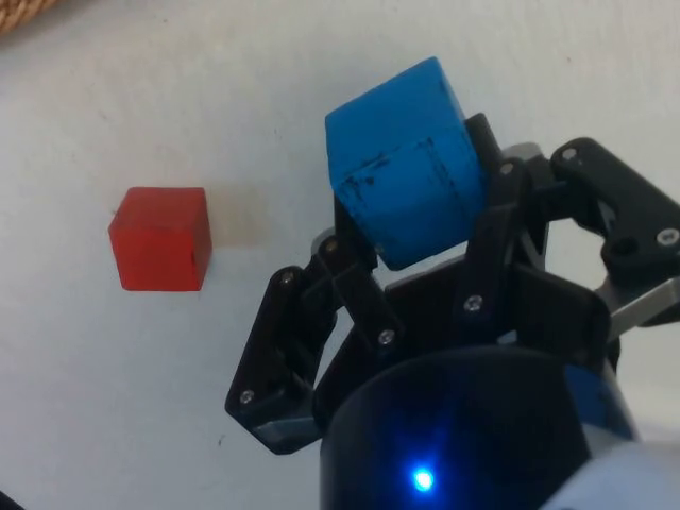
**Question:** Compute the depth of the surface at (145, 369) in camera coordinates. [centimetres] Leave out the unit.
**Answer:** 52.3

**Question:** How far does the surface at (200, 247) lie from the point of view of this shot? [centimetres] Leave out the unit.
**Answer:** 40.8

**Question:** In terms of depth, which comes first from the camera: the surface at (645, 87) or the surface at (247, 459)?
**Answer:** surface at (645, 87)

